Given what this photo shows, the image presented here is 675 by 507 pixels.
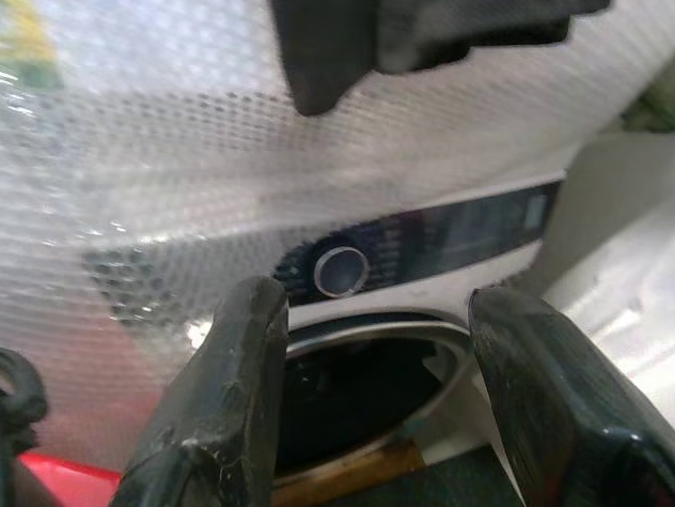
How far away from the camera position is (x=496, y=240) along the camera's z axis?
0.470m

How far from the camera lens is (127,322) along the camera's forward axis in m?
0.279

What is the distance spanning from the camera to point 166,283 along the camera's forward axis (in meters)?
0.281

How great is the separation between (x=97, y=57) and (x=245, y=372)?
0.630 ft

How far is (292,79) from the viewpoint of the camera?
0.680ft

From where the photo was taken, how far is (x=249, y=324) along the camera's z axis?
74 mm

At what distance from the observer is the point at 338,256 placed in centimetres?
35.9

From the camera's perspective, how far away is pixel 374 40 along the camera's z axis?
191 millimetres

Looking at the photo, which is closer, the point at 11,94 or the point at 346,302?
the point at 11,94

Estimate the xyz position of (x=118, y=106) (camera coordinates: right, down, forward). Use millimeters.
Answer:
(-107, -72, 211)

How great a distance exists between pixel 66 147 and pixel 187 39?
80 mm

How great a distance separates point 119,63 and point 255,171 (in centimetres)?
10.1

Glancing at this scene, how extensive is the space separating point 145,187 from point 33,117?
6.1cm

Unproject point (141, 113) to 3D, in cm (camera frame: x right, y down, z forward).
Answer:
(-9.9, -7.0, 21.8)

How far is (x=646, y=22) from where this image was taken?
28.5 cm

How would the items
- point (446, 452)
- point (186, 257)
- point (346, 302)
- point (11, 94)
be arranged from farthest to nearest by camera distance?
1. point (446, 452)
2. point (346, 302)
3. point (186, 257)
4. point (11, 94)

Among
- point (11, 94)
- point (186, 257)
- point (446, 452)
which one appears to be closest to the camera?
point (11, 94)

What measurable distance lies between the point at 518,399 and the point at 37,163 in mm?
233

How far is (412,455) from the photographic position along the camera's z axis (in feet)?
2.885

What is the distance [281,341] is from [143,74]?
0.575ft

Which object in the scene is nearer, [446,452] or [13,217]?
[13,217]

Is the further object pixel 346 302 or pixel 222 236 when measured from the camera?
pixel 346 302

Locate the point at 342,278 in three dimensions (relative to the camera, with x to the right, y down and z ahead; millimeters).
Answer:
(5, 22, 384)
